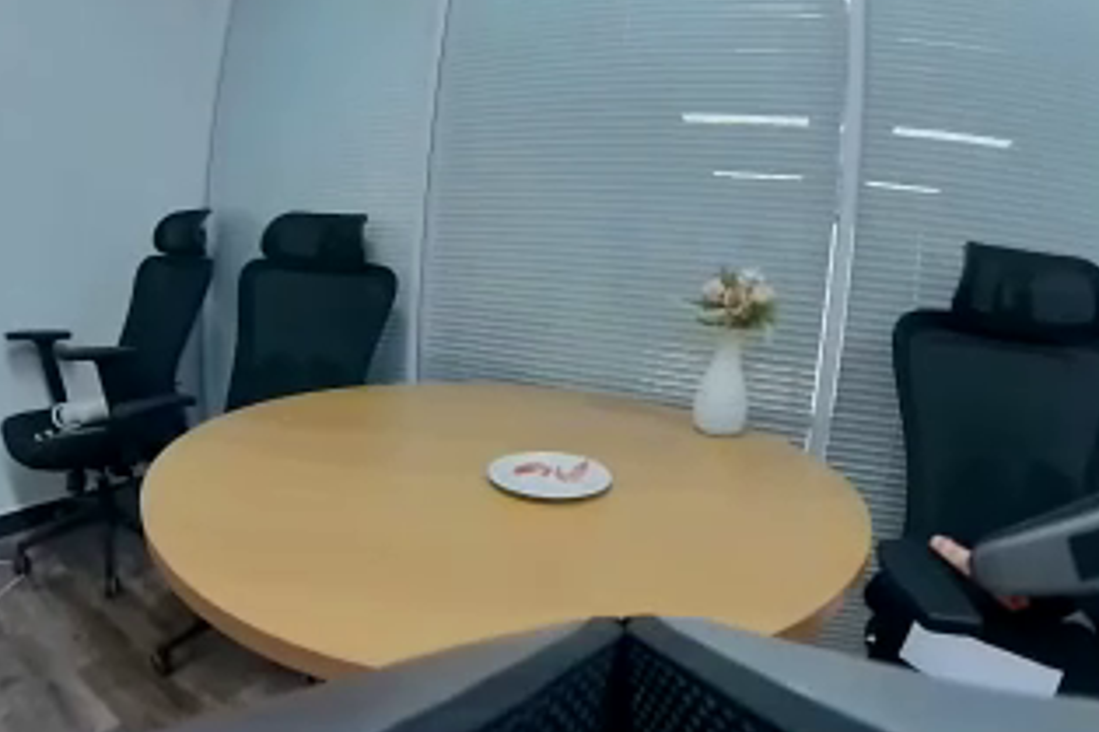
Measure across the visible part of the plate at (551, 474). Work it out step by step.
Physical size ≈ 15.2 cm
Opposite edges: (488, 478), (610, 478)
Size in pixels = 610 - 488 = 122 px
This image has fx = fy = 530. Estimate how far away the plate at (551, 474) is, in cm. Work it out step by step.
Distance from the camera = focal length * physical size / size in pixels = 530 * 15.2 / 122 = 66.0 cm
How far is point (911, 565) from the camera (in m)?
0.626
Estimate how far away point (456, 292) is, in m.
1.375
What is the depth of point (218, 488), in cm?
49.9
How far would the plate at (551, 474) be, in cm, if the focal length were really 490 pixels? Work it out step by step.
Distance from the camera = focal length * physical size / size in pixels = 490 * 15.2 / 122 = 61.0 cm
